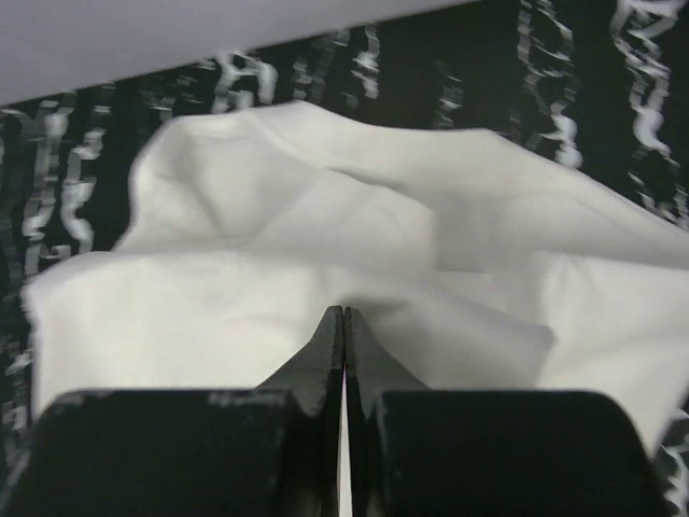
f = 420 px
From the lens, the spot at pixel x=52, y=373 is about 19.5cm away.
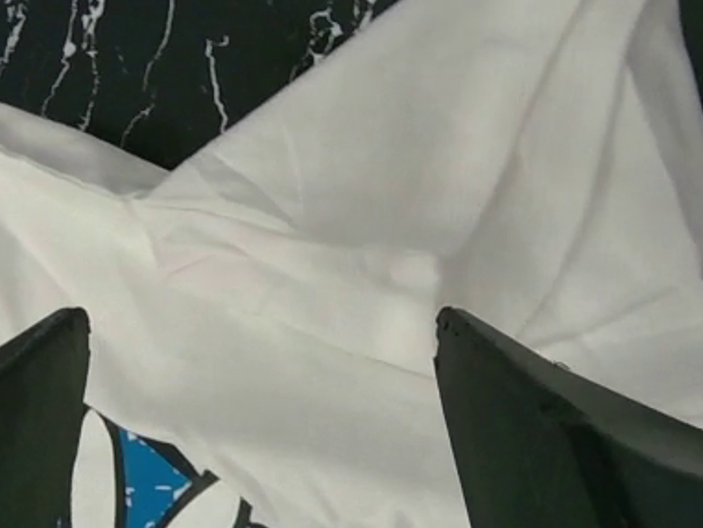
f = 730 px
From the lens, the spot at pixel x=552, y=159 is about 22.0cm away.
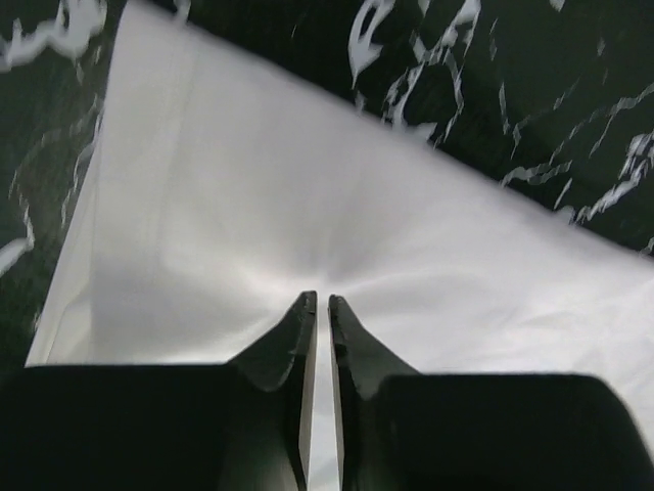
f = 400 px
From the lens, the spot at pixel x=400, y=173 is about 15.2cm away.
